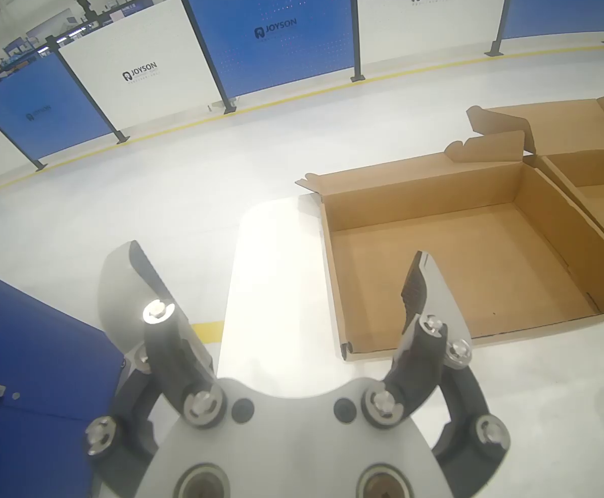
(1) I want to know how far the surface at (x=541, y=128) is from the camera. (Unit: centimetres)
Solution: 41.7 centimetres, roughly.
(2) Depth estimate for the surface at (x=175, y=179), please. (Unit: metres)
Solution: The camera is 2.150 metres from the surface at (x=175, y=179).
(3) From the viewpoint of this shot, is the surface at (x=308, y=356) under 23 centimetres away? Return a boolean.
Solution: False
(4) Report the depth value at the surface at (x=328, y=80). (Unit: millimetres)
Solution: It's 2775 millimetres away.
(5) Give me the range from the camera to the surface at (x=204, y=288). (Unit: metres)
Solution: Around 1.345 metres.
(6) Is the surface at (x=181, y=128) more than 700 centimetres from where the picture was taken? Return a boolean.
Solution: False
